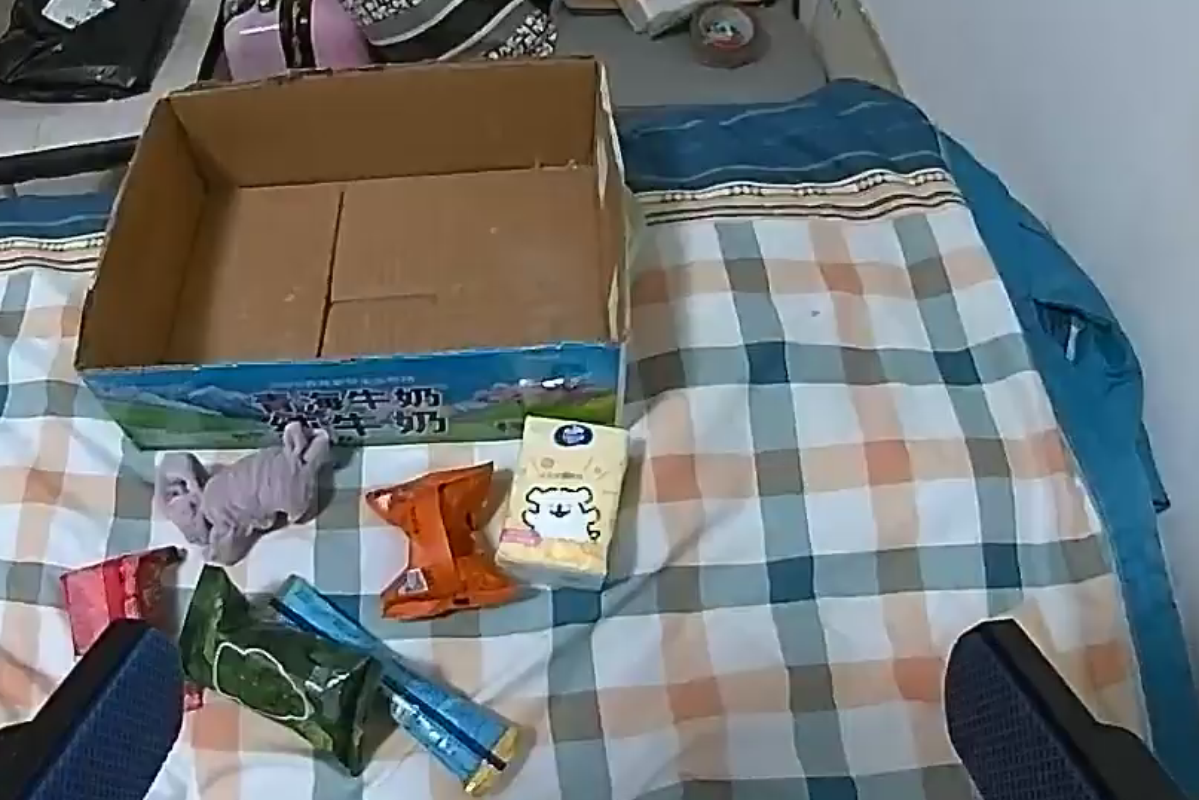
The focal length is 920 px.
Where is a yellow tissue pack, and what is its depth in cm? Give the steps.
Location: (565, 503)
Edges: (544, 585), (578, 422)
Apparent size = √((578 − 544)² + (585 − 422)²) = 167 px
Physical size ≈ 11.8 cm
Distance = focal length × physical size / apparent size = 920 × 11.8 / 167 = 65.0 cm
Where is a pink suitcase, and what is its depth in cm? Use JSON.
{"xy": [272, 21], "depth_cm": 150.0}
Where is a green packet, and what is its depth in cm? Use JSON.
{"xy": [290, 669], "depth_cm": 54.9}
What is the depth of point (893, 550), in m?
0.66
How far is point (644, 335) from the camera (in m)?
0.73
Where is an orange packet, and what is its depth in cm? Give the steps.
Location: (444, 537)
Edges: (424, 475), (454, 611)
Apparent size = √((454 − 424)² + (611 − 475)²) = 139 px
Physical size ≈ 9.8 cm
Distance = focal length × physical size / apparent size = 920 × 9.8 / 139 = 64.9 cm
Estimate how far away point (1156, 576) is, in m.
0.62
